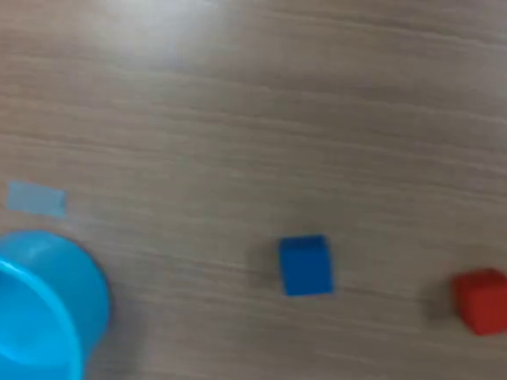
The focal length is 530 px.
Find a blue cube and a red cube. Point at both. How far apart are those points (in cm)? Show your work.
Blue cube: pixel (306, 265), depth ≈ 27.7 cm
Red cube: pixel (483, 301), depth ≈ 27.7 cm
Difference in the image plane ≈ 9.2 cm
Depth difference = 27.7 - 27.7 = 0.0 cm
Distance = √(difference in the image plane² + depth difference²) = √(9.2² + 0.0²) = 9.2 cm
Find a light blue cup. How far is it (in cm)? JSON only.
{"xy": [14, 324], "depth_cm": 31.7}
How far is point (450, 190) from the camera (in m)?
0.292
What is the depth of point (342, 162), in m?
0.293
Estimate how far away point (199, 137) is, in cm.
29.5
